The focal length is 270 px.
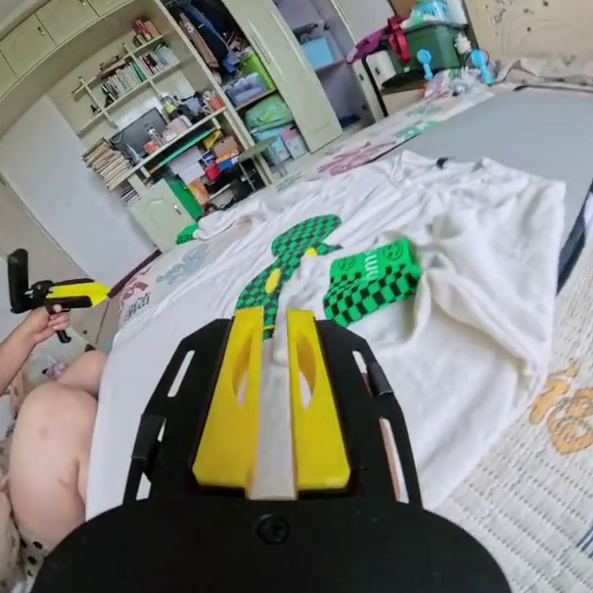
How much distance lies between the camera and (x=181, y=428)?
0.216 ft

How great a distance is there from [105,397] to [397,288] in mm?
633

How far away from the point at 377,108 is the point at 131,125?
289.8cm

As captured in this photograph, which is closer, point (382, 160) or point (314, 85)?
point (382, 160)

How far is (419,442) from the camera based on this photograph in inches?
7.92

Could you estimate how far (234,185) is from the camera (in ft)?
11.44

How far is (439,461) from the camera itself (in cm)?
18.5

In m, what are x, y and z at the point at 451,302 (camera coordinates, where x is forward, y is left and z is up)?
(0.258, -0.159, -0.004)

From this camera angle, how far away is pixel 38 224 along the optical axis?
2.80 meters

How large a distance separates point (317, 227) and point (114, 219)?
393.7 cm

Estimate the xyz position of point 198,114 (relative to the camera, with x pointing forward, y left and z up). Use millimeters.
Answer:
(2864, 1156, 2253)

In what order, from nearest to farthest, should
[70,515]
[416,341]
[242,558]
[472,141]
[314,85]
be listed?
[242,558], [416,341], [70,515], [472,141], [314,85]

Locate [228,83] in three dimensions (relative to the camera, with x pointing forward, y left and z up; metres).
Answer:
(2.701, 0.755, 2.559)

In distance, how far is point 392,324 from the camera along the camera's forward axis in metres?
0.31

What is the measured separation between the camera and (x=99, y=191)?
309.7cm

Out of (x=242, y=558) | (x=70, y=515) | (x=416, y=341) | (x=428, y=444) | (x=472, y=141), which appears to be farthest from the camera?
(x=472, y=141)

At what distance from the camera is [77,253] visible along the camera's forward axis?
3.32m

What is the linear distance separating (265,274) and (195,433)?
51.0cm

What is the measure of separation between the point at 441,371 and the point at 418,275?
0.380 feet

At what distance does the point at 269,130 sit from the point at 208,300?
328.0 centimetres

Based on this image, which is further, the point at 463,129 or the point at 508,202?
the point at 463,129

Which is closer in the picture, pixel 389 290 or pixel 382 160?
pixel 389 290

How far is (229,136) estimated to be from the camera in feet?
10.08
